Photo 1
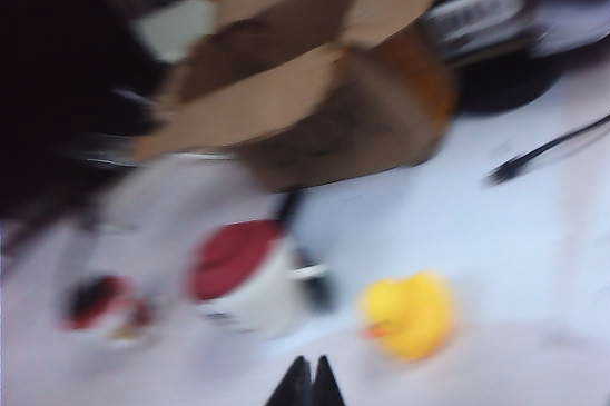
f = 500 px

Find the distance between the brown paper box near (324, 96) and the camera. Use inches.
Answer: Around 12.7 inches.
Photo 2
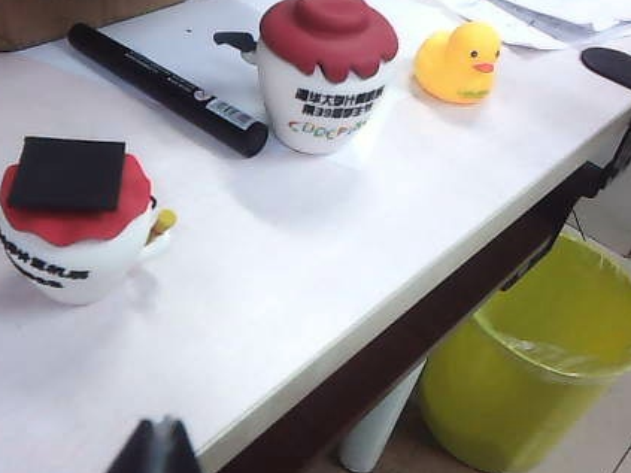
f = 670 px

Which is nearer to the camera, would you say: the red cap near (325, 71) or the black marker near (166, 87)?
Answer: The red cap is closest.
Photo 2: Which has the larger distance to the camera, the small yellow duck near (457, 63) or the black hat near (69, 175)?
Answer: The small yellow duck is the more distant one.
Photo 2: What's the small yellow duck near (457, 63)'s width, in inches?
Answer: Close to 1.8 inches.
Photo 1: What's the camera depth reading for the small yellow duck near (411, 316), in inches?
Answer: 10.3 inches.
